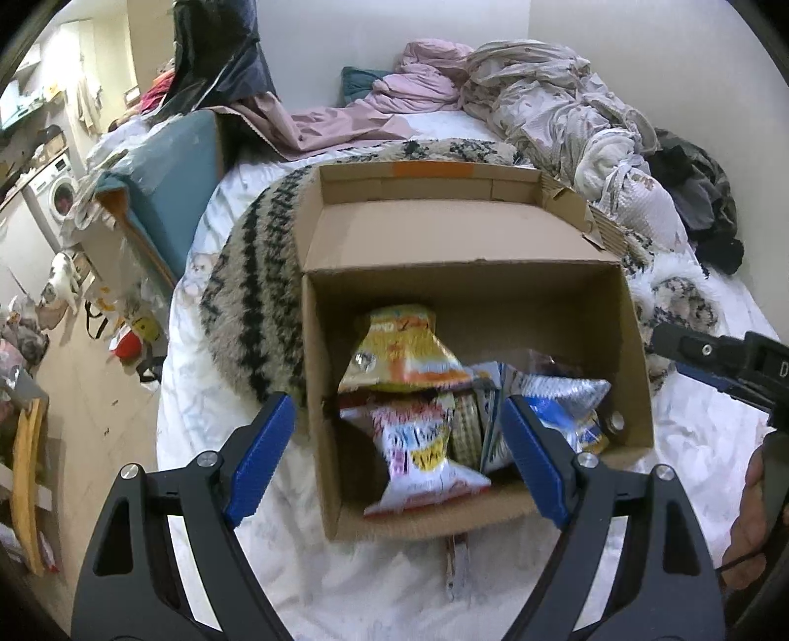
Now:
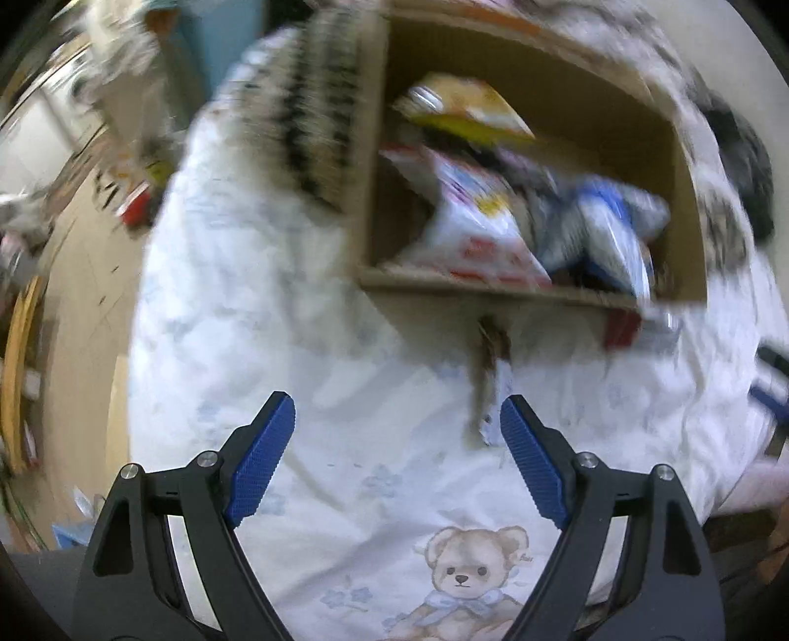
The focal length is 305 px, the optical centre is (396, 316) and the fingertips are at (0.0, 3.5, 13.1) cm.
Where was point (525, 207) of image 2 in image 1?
[474, 402]
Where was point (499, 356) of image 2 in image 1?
[456, 542]
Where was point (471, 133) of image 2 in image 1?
[407, 388]
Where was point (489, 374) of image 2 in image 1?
[449, 555]
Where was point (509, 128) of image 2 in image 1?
[441, 373]
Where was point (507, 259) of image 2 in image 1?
[447, 491]
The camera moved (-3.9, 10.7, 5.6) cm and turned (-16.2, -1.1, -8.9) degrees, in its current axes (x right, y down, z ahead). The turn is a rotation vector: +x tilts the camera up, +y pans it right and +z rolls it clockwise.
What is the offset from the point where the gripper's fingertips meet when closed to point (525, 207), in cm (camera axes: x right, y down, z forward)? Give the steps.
Match in image 1: (474, 402)
Lens distortion: too large to triangulate
Depth by eye ≈ 22.8 cm
Right of the camera ≈ 10.9 cm
Down from the camera ≈ -9.2 cm
Offset = (right, down, depth) - fingertips = (10.9, -9.2, 22.8) - (0.0, 3.5, 13.1) = (10.9, -12.7, 9.7) cm
Between the fingers? no
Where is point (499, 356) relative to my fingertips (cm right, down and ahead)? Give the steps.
Match in image 1: (456, 542)
Lens distortion: too large to triangulate
Depth by eye ≈ 19.2 cm
Right of the camera ≈ 6.8 cm
Down from the camera ≈ 2.6 cm
Offset = (right, down, depth) - fingertips = (6.8, 2.6, 19.2) - (0.0, 3.5, 13.1) = (6.8, -0.9, 6.1) cm
Between the fingers? no
